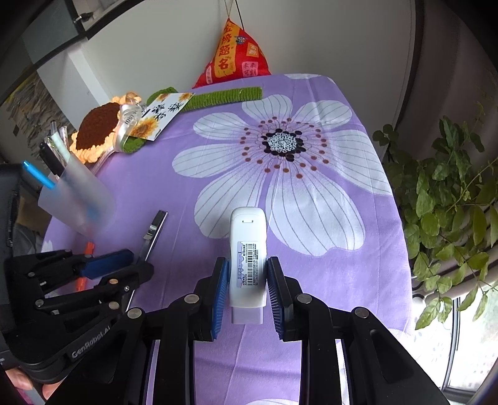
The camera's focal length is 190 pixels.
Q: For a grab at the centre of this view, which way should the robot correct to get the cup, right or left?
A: Left.
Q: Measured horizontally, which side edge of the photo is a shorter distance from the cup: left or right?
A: Left.
